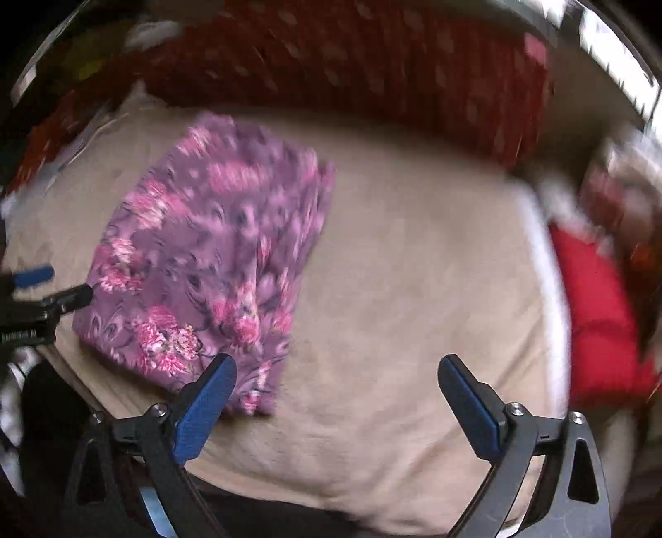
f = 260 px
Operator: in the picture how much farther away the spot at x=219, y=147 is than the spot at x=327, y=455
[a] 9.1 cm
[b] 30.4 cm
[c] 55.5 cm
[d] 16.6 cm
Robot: a
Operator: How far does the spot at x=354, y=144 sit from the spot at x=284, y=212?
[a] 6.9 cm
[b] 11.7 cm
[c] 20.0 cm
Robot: c
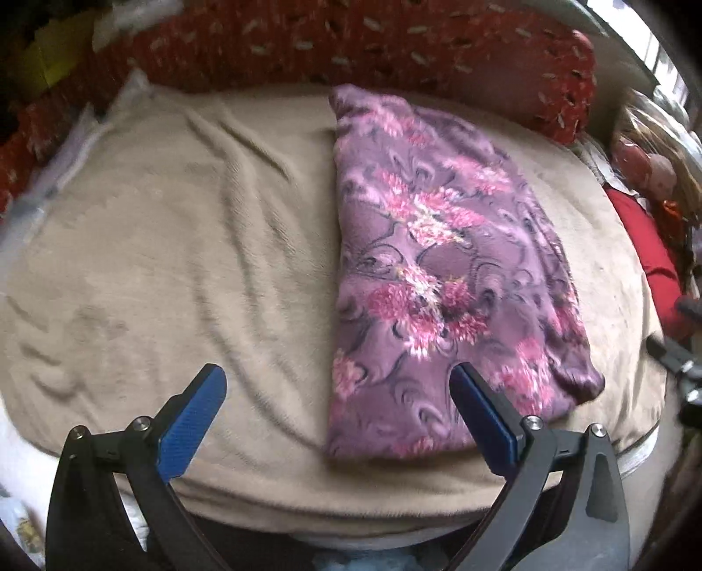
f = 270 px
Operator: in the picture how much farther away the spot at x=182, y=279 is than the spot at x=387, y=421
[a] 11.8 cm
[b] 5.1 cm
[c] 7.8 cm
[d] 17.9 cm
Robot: b
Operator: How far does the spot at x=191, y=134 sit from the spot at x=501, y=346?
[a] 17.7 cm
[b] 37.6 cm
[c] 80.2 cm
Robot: b
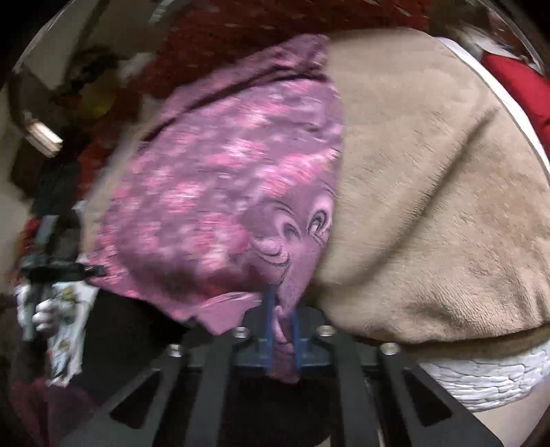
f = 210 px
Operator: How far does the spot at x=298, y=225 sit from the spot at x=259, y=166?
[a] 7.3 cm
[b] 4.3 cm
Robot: a
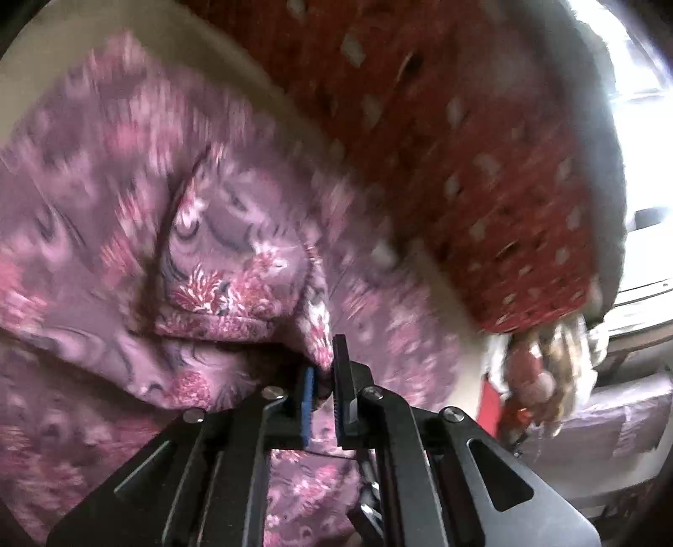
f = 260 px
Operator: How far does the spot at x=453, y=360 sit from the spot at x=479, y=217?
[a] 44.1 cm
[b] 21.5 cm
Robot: b
